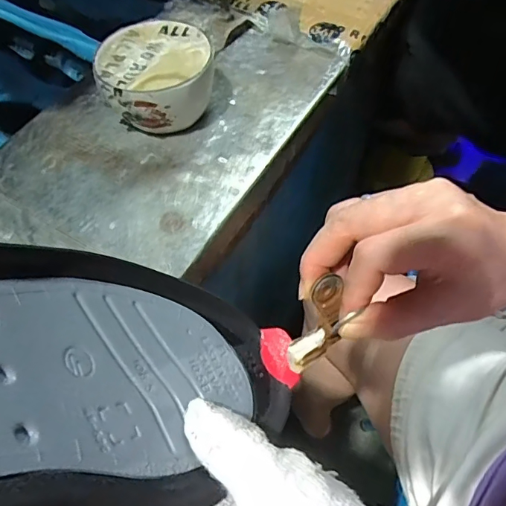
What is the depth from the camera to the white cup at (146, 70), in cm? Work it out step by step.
Edge pixels: (92, 73), (214, 73)
Physical size across the view ≈ 11.5 cm
Size in pixels = 214 − 92 = 122 px
Focal length ≈ 460 px
Depth = focal length × physical size / size in pixels = 460 × 11.5 / 122 = 43.4 cm
